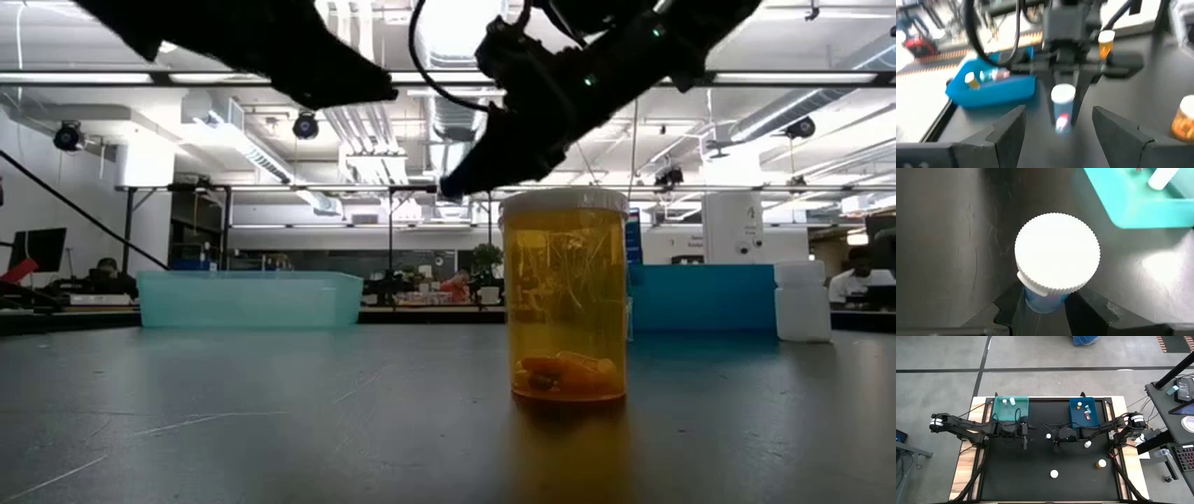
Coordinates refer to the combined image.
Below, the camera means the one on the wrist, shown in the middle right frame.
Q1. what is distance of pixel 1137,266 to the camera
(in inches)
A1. 11 inches

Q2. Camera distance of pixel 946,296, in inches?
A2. 8 inches

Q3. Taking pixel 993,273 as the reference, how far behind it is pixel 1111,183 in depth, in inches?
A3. 4 inches

